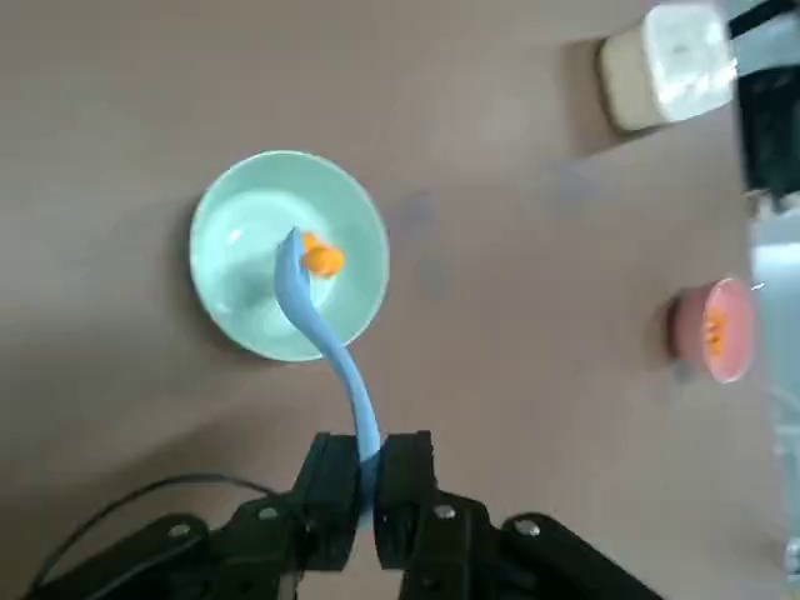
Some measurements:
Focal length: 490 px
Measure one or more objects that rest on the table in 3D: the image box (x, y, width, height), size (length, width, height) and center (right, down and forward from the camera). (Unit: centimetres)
mint green bowl: [190, 150, 199, 211], [11.8, 11.3, 4.4], [-6.9, -2.6, 29.8] cm

